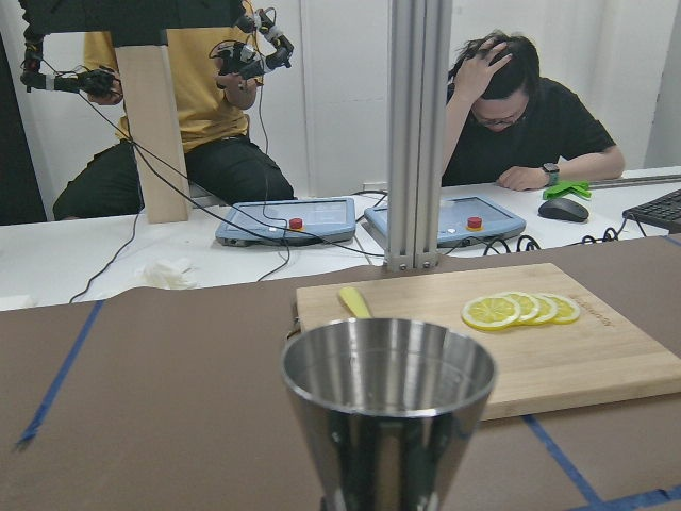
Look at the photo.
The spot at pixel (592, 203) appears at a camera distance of 120.9 cm.
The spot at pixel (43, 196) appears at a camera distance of 229.4 cm.
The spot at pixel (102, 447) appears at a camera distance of 38.7 cm.
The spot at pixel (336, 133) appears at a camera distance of 250.7 cm.
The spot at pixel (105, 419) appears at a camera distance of 41.7 cm.
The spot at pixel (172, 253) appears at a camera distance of 101.6 cm.
